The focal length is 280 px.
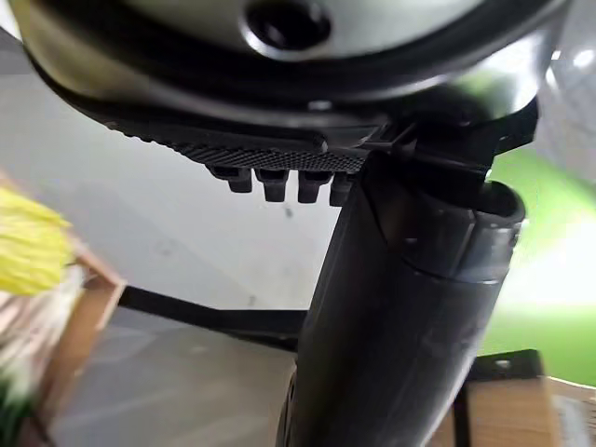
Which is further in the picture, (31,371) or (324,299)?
(31,371)

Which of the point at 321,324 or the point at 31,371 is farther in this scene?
the point at 31,371

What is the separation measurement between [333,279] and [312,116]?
3.3cm

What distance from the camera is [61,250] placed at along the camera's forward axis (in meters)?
0.30

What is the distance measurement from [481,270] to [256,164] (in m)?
0.06

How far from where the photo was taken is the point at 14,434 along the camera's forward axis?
34.0 cm

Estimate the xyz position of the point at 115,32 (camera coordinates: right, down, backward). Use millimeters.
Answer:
(-27, -29, -39)

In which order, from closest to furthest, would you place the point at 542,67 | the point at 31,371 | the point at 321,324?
the point at 542,67
the point at 321,324
the point at 31,371

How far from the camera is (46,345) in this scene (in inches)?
14.95

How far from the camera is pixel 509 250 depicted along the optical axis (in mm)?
48

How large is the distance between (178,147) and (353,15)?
47 mm

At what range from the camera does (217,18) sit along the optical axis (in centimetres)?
3.7

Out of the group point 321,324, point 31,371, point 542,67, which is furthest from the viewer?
point 31,371

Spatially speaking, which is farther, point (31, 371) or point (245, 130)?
point (31, 371)

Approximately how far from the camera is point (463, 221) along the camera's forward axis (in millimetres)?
45

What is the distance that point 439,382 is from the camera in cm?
5.4

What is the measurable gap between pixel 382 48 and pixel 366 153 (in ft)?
0.08

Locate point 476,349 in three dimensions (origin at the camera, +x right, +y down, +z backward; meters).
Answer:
(0.033, 0.022, -0.055)

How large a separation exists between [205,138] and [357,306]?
0.04 m

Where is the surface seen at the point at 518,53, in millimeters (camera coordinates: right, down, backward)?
(29, -26, -39)

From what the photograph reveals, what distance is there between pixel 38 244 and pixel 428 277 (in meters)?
0.37

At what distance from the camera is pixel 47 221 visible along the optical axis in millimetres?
286

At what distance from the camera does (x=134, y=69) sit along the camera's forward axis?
1.68 inches
